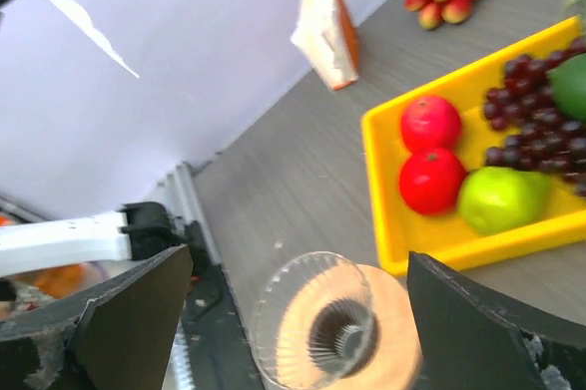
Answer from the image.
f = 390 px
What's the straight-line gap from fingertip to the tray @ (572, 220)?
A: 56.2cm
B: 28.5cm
B
